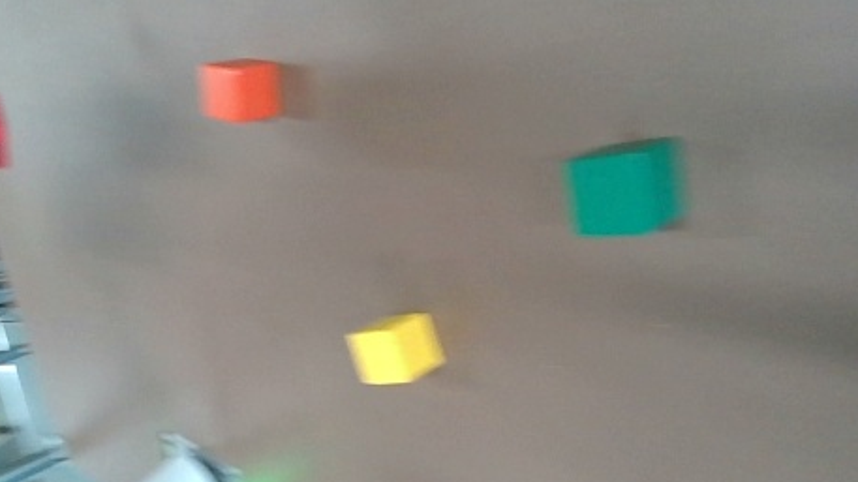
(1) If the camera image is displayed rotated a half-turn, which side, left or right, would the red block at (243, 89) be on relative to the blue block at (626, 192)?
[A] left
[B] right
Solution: [B] right
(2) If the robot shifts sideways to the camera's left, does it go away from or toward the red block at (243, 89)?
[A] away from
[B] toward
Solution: [B] toward
